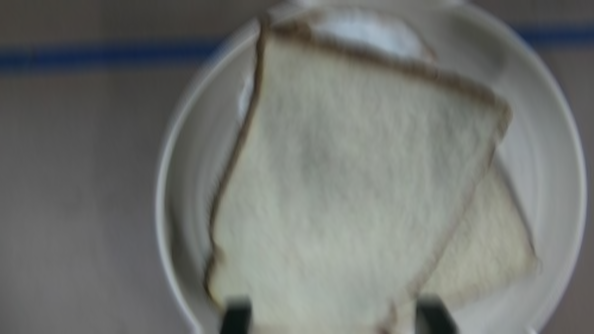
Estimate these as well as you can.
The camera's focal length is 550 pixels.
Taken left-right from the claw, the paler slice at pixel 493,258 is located 0.08 m to the right.
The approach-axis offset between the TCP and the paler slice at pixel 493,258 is 0.10 m.
